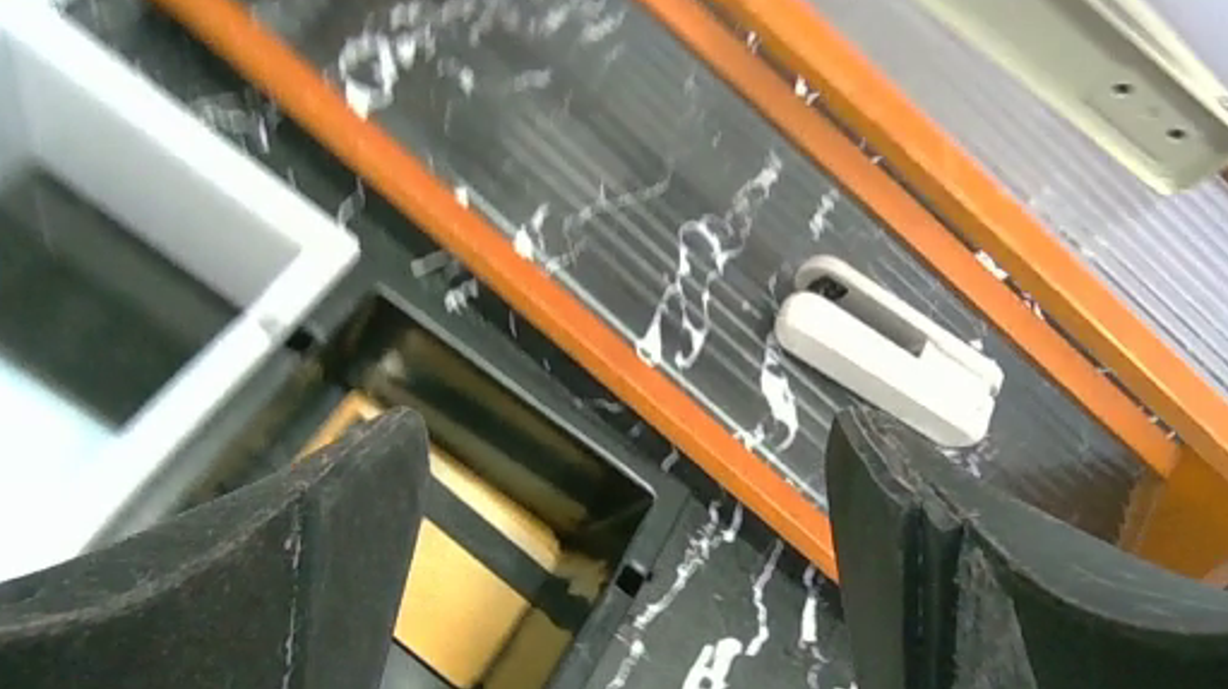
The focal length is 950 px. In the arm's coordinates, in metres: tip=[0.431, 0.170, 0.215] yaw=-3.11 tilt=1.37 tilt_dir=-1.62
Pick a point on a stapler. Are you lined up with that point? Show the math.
Stapler: pixel (1036, 10)
Going straight down, the gripper lands at: (393, 620)
Offset right in the picture ≈ 0.147 m
Offset up in the picture ≈ 0.171 m
Picture right, in the arm's axes = (cos(yaw), sin(yaw)) = (cos(-3.11), sin(-3.11)) = (-1.000, -0.032)
Picture up, in the arm's axes = (-sin(yaw), cos(yaw)) = (0.032, -1.000)
Move = offset right · picture right + offset up · picture up = 0.147 · (-1.000, -0.032) + 0.171 · (0.032, -1.000) = (-0.142, -0.176) m
Target = tip + move = (0.431, 0.170) + (-0.142, -0.176) = (0.289, -0.006) m
Length of the move = √((-0.142)² + (-0.176)²) = 0.226 m
Lined up (within 0.02 m)? 0.226 ≥ 0.02, so no
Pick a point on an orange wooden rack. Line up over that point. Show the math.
Orange wooden rack: pixel (1205, 514)
Going straight down, the gripper lands at: (393, 620)
Offset right in the picture ≈ 0.347 m
Offset up in the picture ≈ 0.061 m
Picture right, in the arm's axes = (cos(yaw), sin(yaw)) = (cos(-3.11), sin(-3.11)) = (-1.000, -0.032)
Picture up, in the arm's axes = (-sin(yaw), cos(yaw)) = (0.032, -1.000)
Move = offset right · picture right + offset up · picture up = 0.347 · (-1.000, -0.032) + 0.061 · (0.032, -1.000) = (-0.345, -0.072) m
Target = tip + move = (0.431, 0.170) + (-0.345, -0.072) = (0.086, 0.098) m
Length of the move = √((-0.345)² + (-0.072)²) = 0.352 m
Lined up before moving (within 0.02 m)? 0.352 ≥ 0.02, so no
